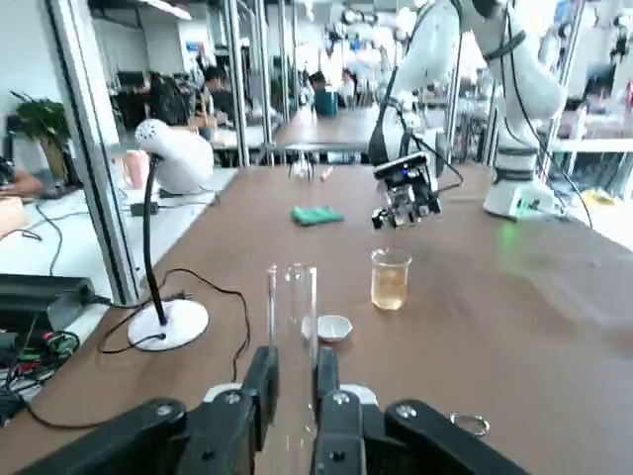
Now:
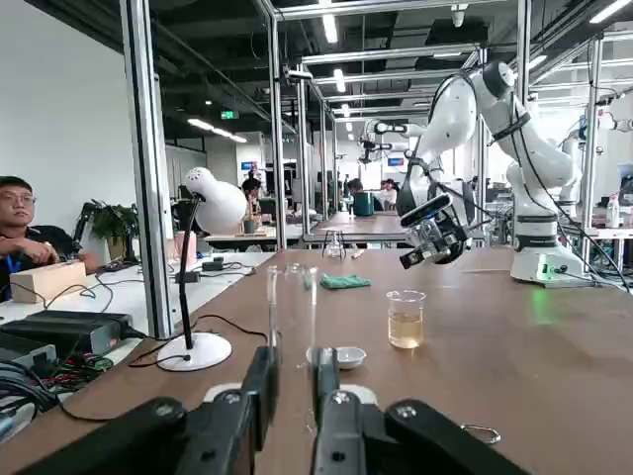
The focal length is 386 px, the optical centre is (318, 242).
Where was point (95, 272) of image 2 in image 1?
[34, 199]
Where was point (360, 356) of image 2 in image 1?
[346, 329]
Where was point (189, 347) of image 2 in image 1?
[163, 323]
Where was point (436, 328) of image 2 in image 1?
[414, 277]
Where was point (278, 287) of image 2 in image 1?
moved
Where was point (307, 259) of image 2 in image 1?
[274, 183]
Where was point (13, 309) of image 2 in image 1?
out of view
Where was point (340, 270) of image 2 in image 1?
[310, 198]
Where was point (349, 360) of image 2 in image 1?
[336, 336]
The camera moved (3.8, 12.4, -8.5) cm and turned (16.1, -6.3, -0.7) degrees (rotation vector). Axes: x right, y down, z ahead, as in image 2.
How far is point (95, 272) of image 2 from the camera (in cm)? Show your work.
Match in image 1: (34, 199)
Lens distortion: small
With the camera's turn undone = (34, 199) rotated by (-16.1, 6.3, 0.7) degrees = (93, 305)
Shift in y = 305 - 272 = 33 px
Pixels from centre = 305 - 242 = 63 px
Depth = (focal length * move down - pixels from centre * move ahead) / shift = (386 * 12.4 - 63 * (-8.5)) / 33 = (4786.4 - (-535.5)) / 33 = 5321.9 / 33 = 161.3 cm
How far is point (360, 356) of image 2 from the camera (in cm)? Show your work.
Match in image 1: (346, 329)
Lens distortion: small
With the camera's turn undone = (346, 329) rotated by (-16.1, 6.3, 0.7) degrees = (393, 457)
Shift in y = 457 - 356 = 101 px
Pixels from centre = 457 - 242 = 215 px
Depth = (focal length * move down - pixels from centre * move ahead) / shift = (386 * 12.4 - 215 * (-8.5)) / 101 = (4786.4 - (-1827.5)) / 101 = 6613.9 / 101 = 65.5 cm
